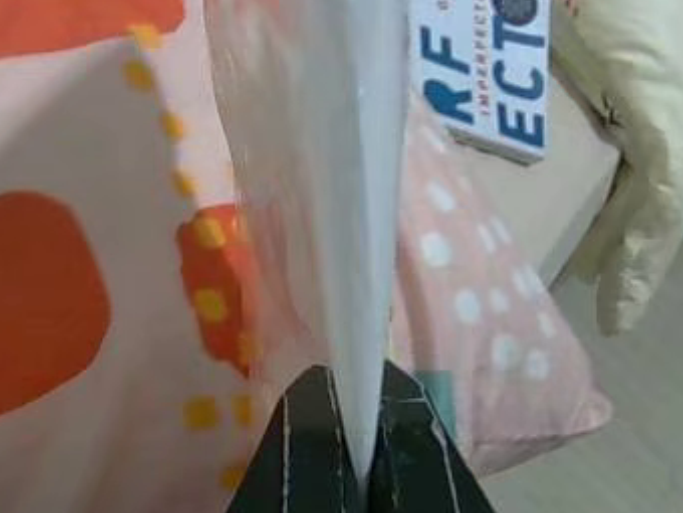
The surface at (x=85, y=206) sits 21.1 centimetres from the camera.
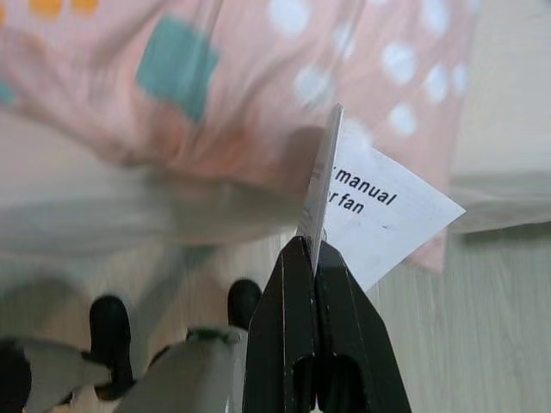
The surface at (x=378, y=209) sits 13.3 centimetres from the camera.
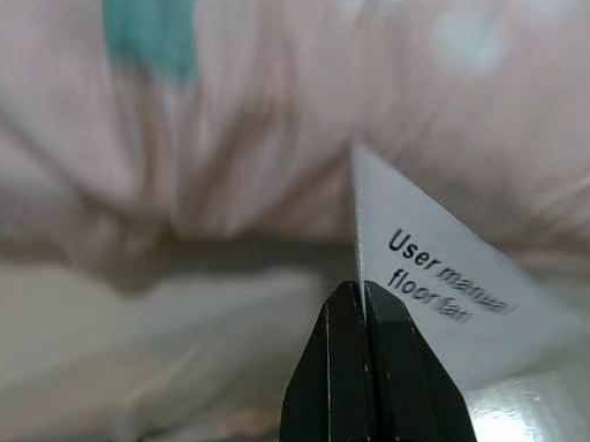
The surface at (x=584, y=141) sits 13.6 centimetres from the camera.
